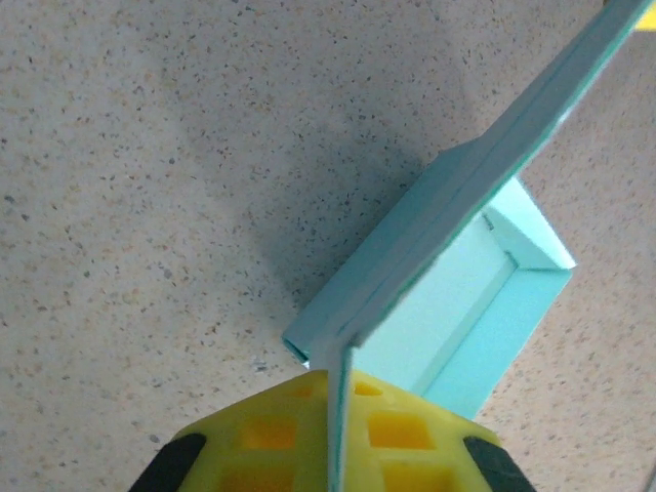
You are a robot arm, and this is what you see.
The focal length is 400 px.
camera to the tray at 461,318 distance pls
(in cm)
25.9 cm.
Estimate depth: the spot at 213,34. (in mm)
237 mm.
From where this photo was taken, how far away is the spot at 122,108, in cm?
21.8 cm.
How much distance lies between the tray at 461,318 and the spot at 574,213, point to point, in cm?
13.5 cm.
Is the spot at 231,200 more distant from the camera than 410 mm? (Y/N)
N.
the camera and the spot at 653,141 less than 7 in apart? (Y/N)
N.
